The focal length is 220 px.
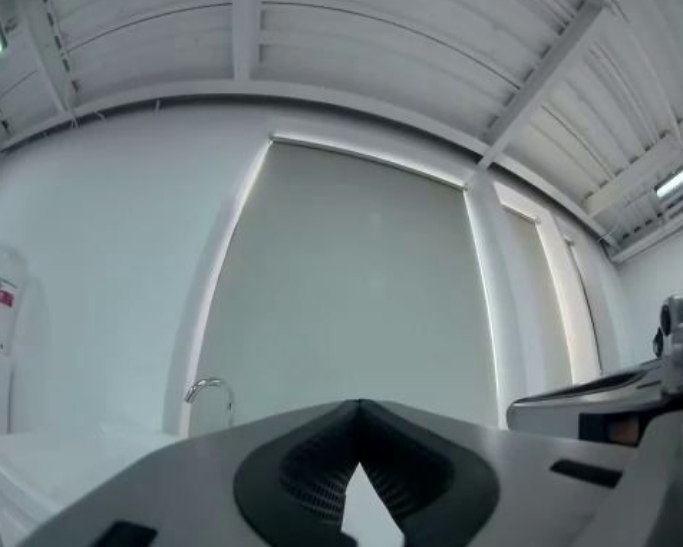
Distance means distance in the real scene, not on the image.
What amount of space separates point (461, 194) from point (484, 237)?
0.477m

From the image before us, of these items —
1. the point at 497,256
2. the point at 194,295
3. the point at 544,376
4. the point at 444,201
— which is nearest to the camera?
the point at 194,295

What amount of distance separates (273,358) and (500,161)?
7.129 feet

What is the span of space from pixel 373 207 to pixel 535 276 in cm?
148.2

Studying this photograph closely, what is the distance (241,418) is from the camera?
0.693 metres

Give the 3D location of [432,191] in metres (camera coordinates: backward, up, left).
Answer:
(-1.514, 0.629, -0.676)

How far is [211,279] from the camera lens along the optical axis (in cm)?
88.6

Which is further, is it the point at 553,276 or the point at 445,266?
the point at 553,276

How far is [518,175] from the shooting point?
167.1 centimetres

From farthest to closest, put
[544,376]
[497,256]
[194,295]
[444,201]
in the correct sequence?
[444,201], [497,256], [544,376], [194,295]

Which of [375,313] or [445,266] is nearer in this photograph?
[375,313]

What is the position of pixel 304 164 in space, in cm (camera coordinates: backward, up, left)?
(-135.5, 71.7, 24.3)

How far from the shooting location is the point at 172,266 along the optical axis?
735 mm

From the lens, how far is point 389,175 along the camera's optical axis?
1.477 m

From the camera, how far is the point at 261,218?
1111 mm

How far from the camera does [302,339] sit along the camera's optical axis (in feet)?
2.899

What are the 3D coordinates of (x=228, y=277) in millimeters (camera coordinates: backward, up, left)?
(-940, -13, 516)

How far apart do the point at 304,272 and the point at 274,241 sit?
0.224 meters

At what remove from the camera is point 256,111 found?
51.18 inches

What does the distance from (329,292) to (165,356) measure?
2.312ft

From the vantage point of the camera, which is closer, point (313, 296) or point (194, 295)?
point (194, 295)

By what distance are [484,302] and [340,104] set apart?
161.6 centimetres

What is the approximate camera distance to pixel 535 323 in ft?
3.225
